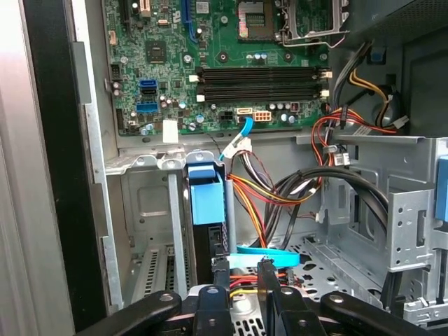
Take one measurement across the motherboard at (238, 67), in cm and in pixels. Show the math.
True span: about 23.8 cm
Endpoints: (110, 67), (326, 67)
Span in the image = 326 - 110 = 216 px
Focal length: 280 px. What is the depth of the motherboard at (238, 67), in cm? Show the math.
Depth = focal length * true span / span in the image = 280 * 23.8 / 216 = 30.9 cm
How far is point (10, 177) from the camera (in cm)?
30.4
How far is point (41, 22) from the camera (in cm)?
13.6
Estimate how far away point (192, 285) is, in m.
0.195
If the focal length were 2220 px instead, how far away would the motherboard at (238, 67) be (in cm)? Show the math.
Depth = focal length * true span / span in the image = 2220 * 23.8 / 216 = 244.6 cm
